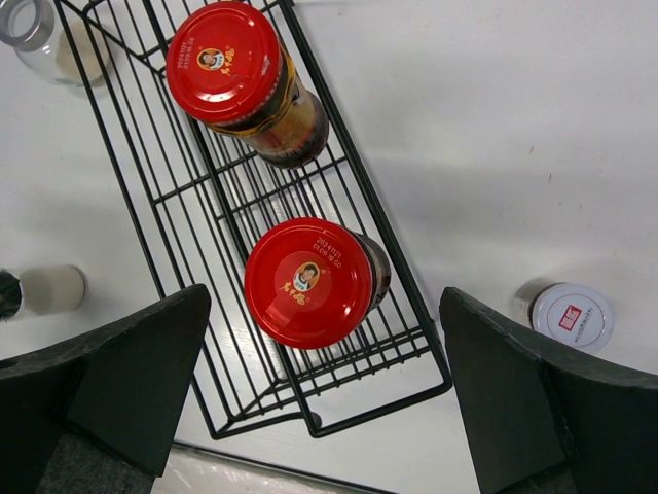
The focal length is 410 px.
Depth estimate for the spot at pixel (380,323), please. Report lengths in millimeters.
464 mm from the camera.
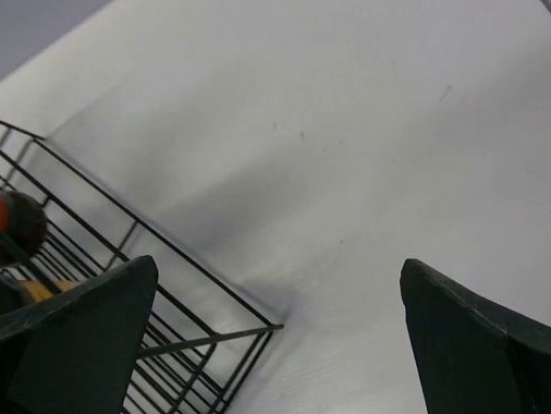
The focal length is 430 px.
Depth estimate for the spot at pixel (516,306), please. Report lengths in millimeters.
367 mm from the camera.
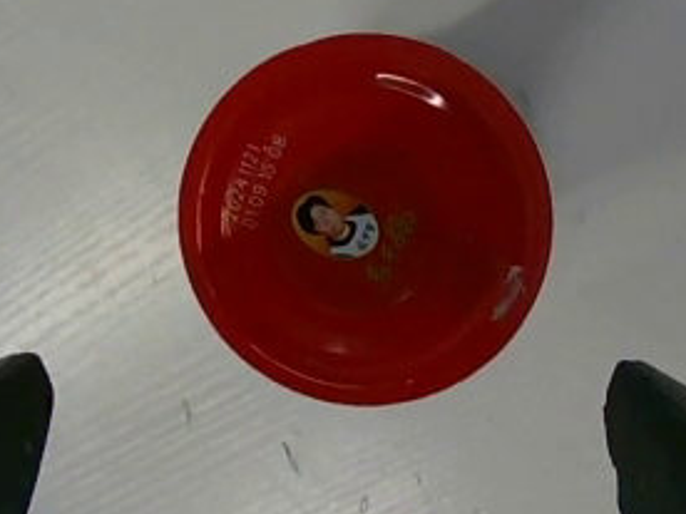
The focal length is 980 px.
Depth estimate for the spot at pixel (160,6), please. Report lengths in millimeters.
302 mm from the camera.
